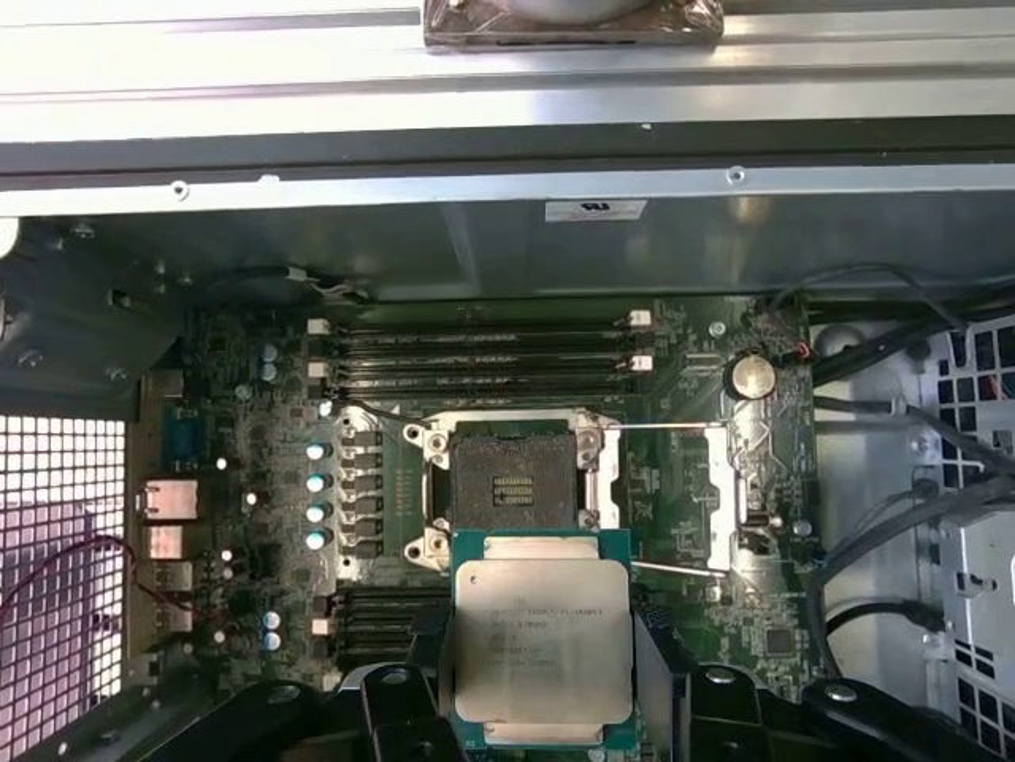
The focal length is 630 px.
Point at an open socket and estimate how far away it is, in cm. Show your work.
Location: (511, 484)
Endpoints: (420, 492), (611, 486)
Size in the image = sqrt((611 - 420)^2 + (492 - 486)^2) = 191 px
Actual size: about 8.8 cm
Distance from the camera = focal length * actual size / size in the image = 630 * 8.8 / 191 = 29.0 cm
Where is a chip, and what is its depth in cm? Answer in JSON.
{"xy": [538, 627], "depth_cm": 15.3}
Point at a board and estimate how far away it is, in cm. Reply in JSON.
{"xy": [714, 637], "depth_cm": 29.0}
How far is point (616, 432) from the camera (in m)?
0.294
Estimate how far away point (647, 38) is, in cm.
15.9
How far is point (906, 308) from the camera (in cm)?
31.1
